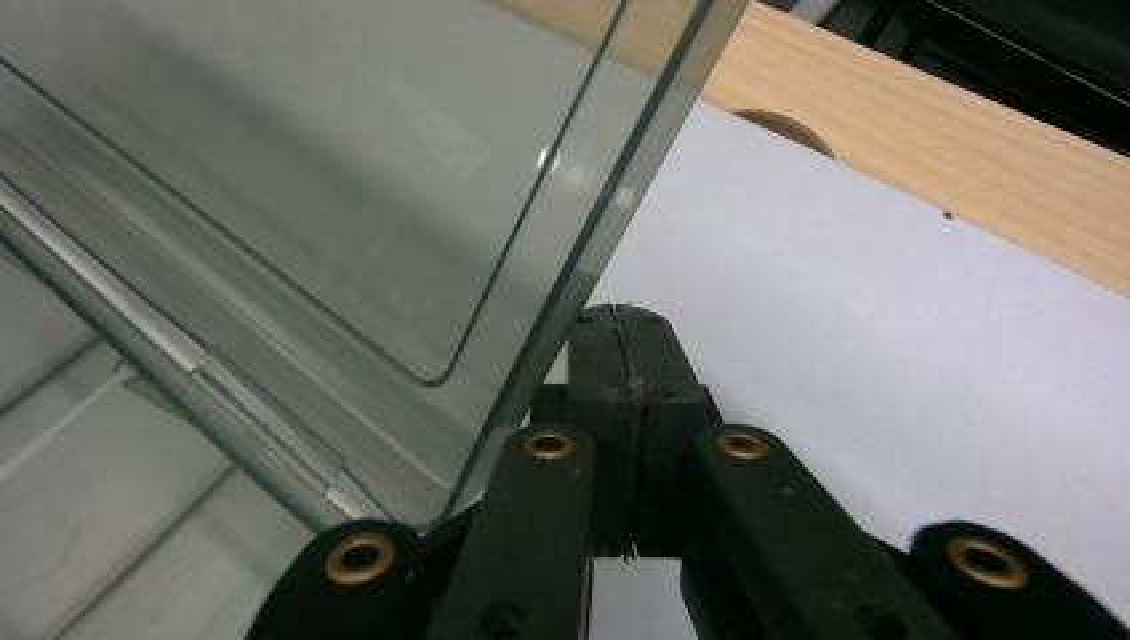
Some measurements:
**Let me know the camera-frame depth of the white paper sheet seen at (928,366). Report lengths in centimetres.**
13.9 cm

